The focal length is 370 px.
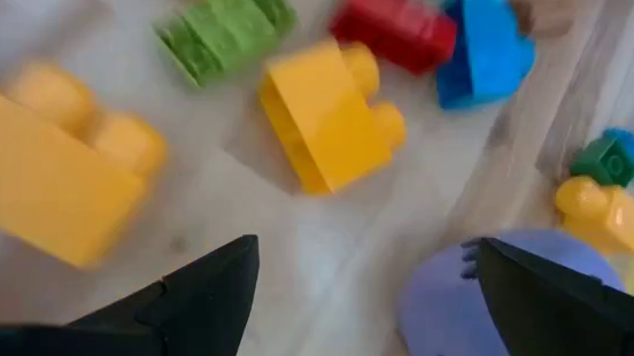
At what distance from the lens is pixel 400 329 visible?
20.0cm

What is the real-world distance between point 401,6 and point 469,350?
0.17 m

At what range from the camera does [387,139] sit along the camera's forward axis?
18.4 cm

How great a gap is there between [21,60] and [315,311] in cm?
17.2

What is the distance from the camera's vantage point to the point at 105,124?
0.486 ft

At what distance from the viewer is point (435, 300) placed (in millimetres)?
166

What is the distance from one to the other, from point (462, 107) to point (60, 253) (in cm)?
21.5

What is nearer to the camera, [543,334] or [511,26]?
[543,334]

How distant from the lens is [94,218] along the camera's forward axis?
136 mm

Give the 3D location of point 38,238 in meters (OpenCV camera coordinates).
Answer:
(-0.095, 0.021, 0.131)

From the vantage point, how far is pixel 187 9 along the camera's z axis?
16.8 centimetres

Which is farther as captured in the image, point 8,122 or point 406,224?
point 406,224

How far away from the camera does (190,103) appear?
0.601ft

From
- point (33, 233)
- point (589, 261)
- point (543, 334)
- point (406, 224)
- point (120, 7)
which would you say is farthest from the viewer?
point (406, 224)

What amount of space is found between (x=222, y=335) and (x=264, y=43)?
139mm

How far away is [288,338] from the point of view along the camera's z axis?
0.603 ft

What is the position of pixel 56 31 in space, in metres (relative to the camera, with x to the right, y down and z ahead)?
(-0.113, -0.064, 0.169)

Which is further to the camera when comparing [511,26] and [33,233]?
[511,26]

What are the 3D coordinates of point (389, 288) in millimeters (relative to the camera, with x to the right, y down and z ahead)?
(41, 62, 205)

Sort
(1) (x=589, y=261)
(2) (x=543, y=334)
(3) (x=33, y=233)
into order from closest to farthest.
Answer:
(2) (x=543, y=334) < (3) (x=33, y=233) < (1) (x=589, y=261)

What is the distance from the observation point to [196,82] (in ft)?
0.55

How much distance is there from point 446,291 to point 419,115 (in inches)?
4.30

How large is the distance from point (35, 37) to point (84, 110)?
0.162 ft
